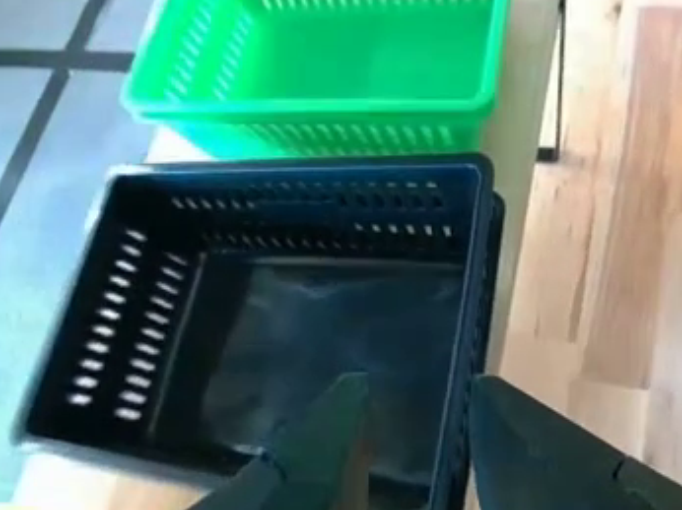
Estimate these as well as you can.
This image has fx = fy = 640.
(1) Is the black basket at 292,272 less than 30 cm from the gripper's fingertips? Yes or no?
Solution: yes
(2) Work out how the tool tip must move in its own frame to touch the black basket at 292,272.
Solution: 5.0 cm left; 4.1 cm down; 20.0 cm forward
